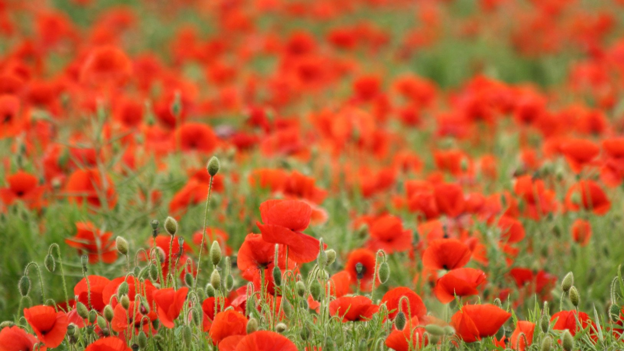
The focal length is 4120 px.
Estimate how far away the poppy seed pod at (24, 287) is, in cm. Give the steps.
Edge pixels: (24, 274), (24, 296)
Actual span: about 2.7 cm
Span in pixels = 296 - 274 = 22 px
Distance from the camera = focal length * actual span / span in pixels = 4120 * 2.7 / 22 = 505.6 cm
